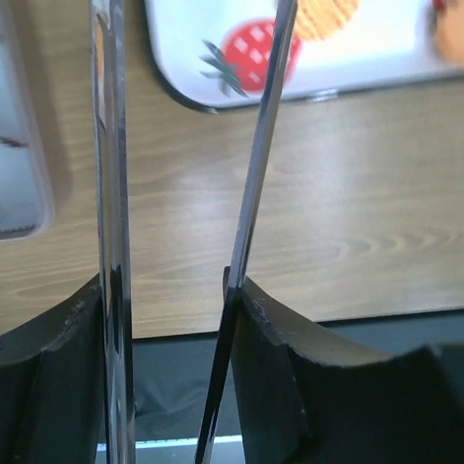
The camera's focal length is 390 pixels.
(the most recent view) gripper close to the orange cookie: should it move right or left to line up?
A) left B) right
B) right
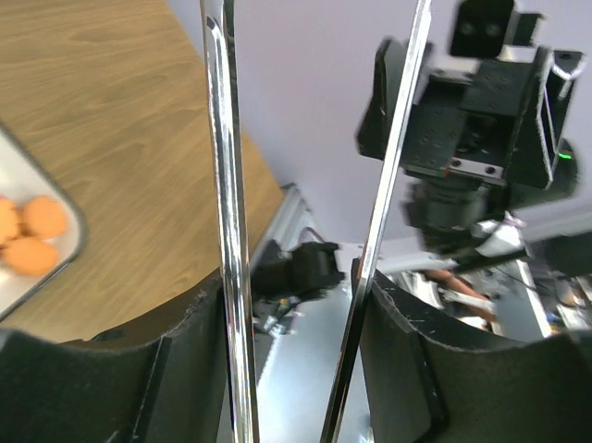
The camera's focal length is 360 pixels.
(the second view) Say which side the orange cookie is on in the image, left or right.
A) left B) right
A) left
